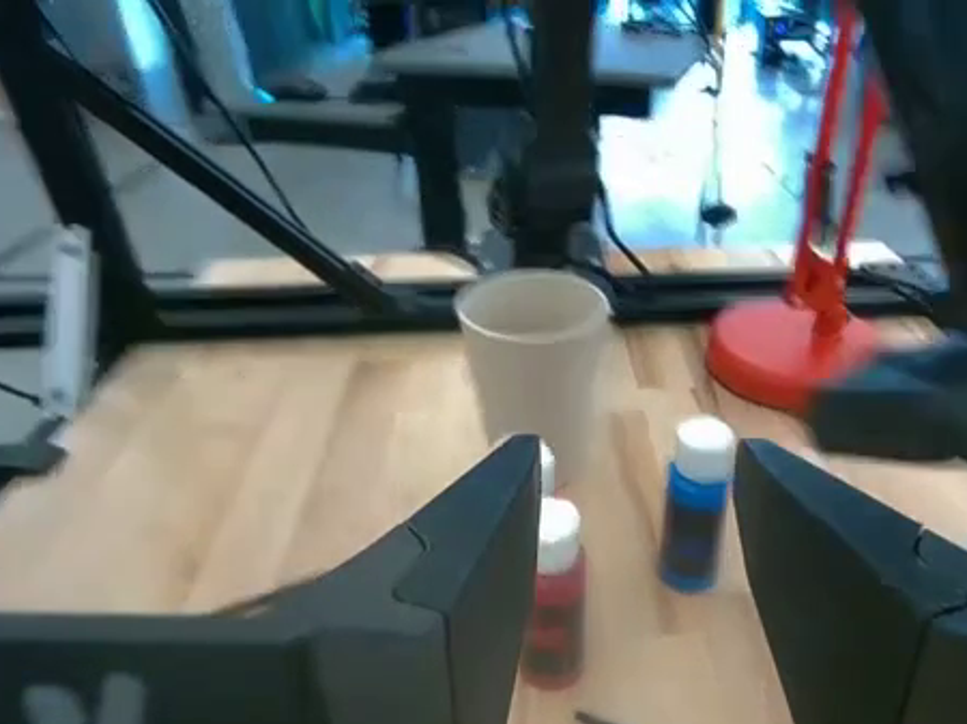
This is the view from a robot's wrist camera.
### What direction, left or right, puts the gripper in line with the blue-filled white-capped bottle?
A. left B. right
B

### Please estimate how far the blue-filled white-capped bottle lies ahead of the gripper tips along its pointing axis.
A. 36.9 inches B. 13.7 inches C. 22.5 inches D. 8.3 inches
D

